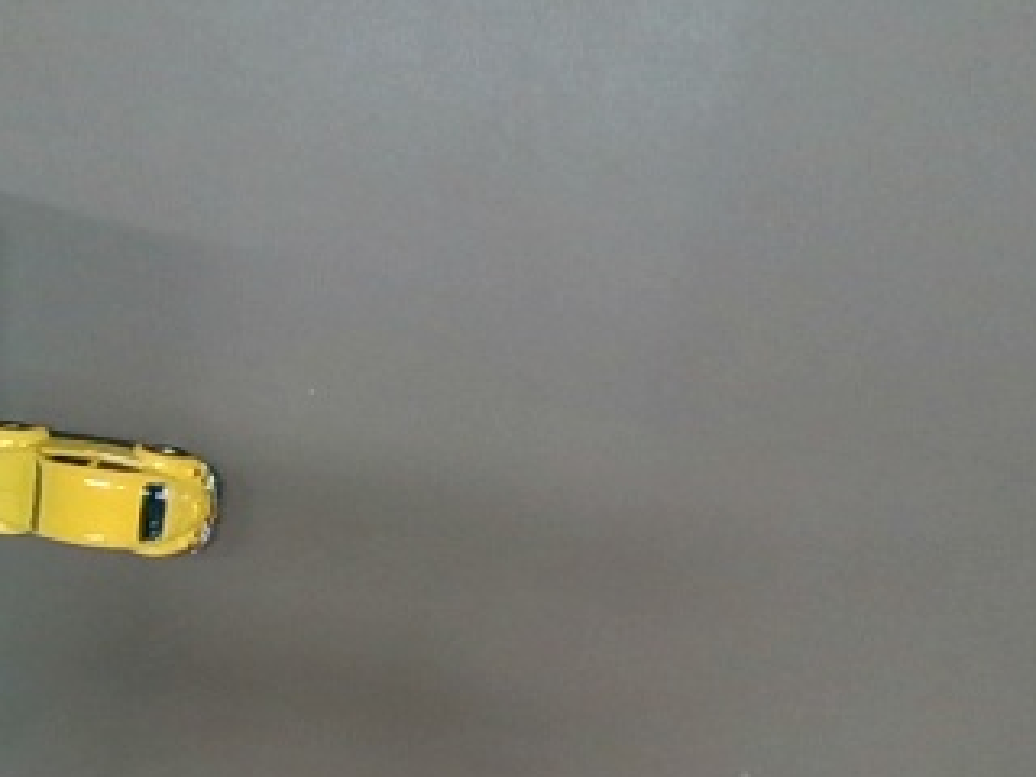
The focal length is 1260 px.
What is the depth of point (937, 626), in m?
0.56
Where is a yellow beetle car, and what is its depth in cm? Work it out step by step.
Location: (101, 493)
Edge pixels: (81, 546), (98, 437)
Apparent span = √((98 − 81)² + (546 − 437)²) = 110 px
Actual span ≈ 4.8 cm
Distance from the camera = focal length × actual span / apparent span = 1260 × 4.8 / 110 = 55.0 cm
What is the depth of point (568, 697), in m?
0.58
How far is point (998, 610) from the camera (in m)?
0.56
